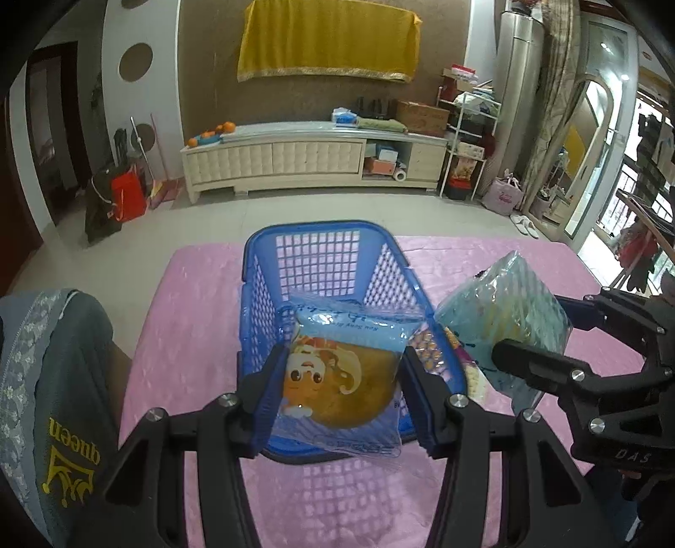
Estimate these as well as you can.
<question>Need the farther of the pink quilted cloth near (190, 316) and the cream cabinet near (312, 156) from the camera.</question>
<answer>The cream cabinet.</answer>
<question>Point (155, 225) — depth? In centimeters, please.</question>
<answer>127.2 centimeters.</answer>
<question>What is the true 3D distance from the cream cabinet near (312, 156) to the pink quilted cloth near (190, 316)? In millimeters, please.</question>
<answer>1332 millimeters.</answer>
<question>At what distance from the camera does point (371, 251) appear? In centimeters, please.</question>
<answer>34.4 centimeters.</answer>
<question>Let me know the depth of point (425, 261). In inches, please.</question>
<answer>19.3 inches.</answer>
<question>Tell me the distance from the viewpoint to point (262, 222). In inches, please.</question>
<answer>51.9 inches.</answer>
